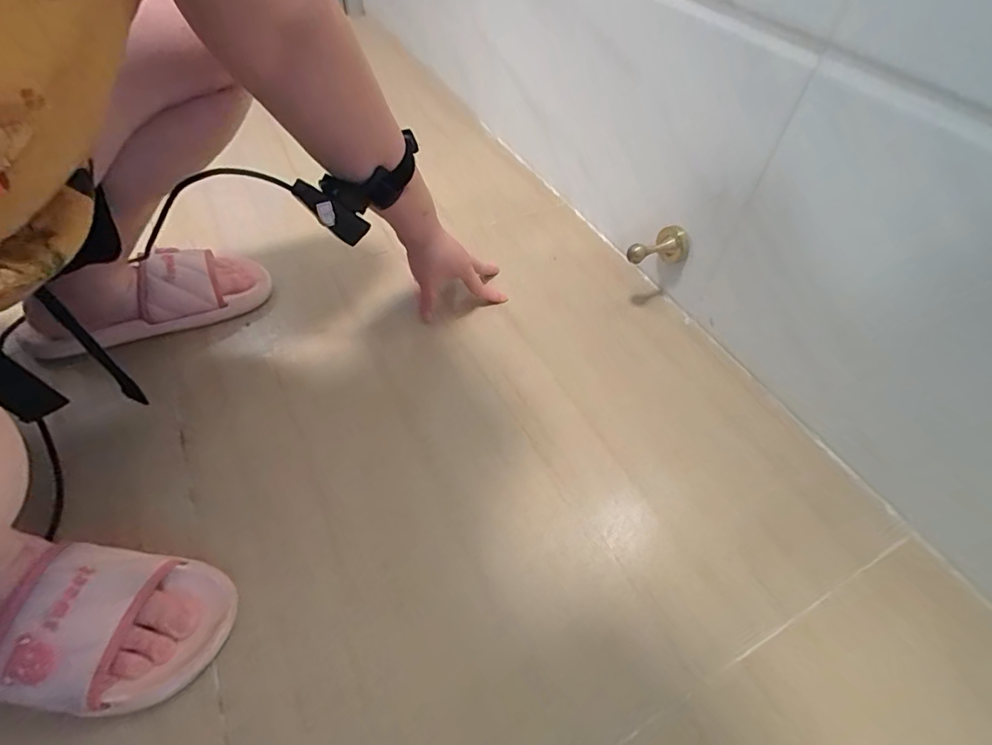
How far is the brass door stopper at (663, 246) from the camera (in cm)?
58.8
